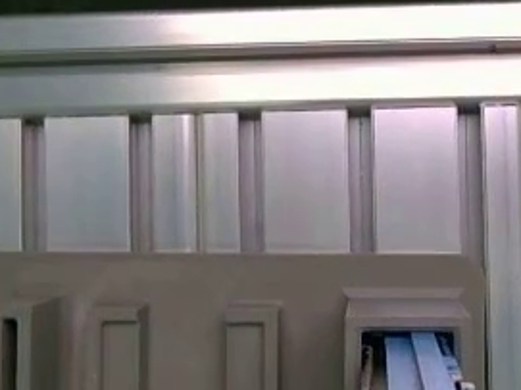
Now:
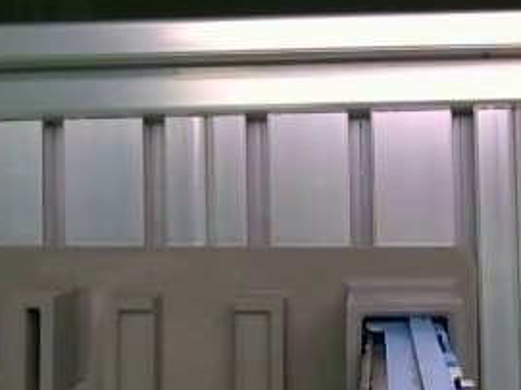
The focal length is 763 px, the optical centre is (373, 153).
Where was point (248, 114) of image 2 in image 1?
[241, 111]
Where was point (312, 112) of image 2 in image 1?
[309, 109]
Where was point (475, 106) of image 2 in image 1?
[482, 103]
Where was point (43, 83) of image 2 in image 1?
[23, 79]
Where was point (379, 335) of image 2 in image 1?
[380, 341]
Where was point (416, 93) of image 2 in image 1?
[419, 89]
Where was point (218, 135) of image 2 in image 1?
[209, 134]
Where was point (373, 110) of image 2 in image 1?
[374, 107]
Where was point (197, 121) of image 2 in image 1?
[186, 120]
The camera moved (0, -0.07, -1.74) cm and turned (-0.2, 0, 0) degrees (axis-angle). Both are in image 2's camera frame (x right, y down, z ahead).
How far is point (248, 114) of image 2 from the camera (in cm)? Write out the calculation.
In image 1: (241, 111)
Lens distortion: small
Corrected for the turn = (241, 111) rotated by (0.2, 0, 0) degrees = (241, 108)
Shift in x = 241 - 248 = -7 px, too small to triangulate
Depth ~ 29.3 cm
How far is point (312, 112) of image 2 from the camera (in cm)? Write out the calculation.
In image 1: (309, 109)
Lens distortion: small
Corrected for the turn = (309, 109) rotated by (0.2, 0, 0) degrees = (309, 106)
Shift in y = 106 - 112 = -6 px, too small to triangulate
Depth ~ 29.2 cm
